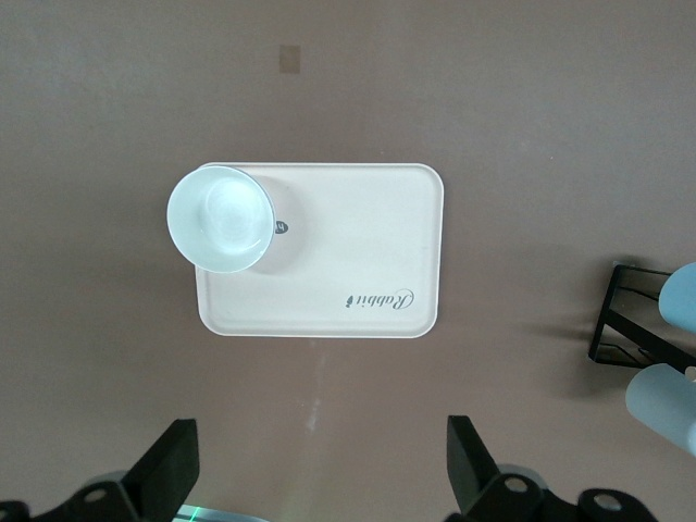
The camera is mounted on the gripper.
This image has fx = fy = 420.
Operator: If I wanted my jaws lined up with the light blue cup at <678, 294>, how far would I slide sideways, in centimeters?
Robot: 34.9 to the right
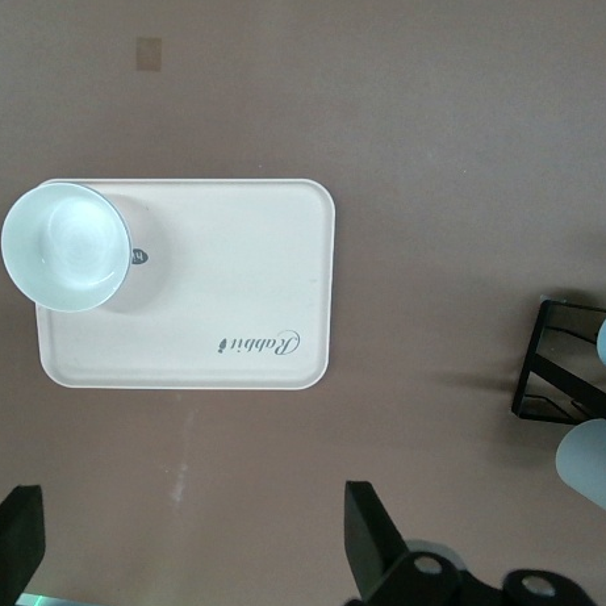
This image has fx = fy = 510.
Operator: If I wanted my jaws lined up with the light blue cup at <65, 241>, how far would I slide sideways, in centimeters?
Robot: 15.2 to the left
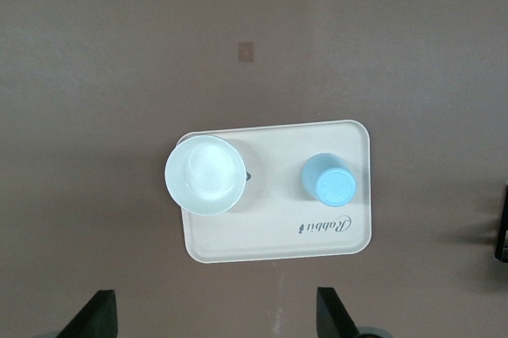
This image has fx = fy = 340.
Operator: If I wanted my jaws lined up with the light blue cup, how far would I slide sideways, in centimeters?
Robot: 12.6 to the right
